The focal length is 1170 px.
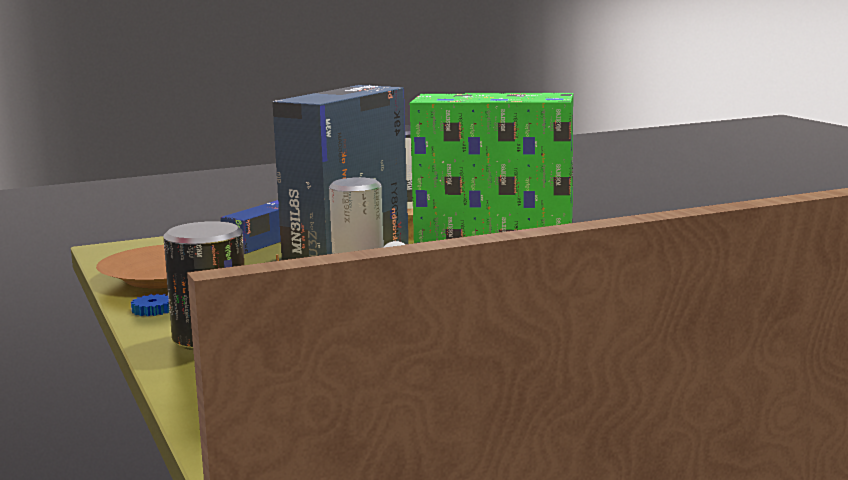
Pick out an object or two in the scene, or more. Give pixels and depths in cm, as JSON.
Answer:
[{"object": "box", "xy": [336, 151], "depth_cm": 129.7}]

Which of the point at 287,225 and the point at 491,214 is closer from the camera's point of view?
the point at 491,214

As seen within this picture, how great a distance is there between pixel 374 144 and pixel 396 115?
5.4 centimetres

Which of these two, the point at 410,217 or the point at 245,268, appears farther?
the point at 410,217

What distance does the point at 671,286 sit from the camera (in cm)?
78.6

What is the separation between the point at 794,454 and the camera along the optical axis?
86.2 cm

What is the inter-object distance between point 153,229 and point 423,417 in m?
4.122

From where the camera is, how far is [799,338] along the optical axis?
2.754 ft

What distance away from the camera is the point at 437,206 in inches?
46.51

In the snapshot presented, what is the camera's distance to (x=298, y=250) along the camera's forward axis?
1.326 meters

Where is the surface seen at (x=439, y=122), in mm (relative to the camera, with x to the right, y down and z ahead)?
(15, -117, 1160)

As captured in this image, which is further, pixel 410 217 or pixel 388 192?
pixel 410 217

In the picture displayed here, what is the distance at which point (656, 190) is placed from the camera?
5.177 m

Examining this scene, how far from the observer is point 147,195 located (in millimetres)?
5365

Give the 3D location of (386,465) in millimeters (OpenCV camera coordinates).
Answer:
(-23, 141, 731)

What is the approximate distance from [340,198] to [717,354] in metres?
0.475

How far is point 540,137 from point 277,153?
1.063 ft

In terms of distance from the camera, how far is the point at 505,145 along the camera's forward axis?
3.789 feet
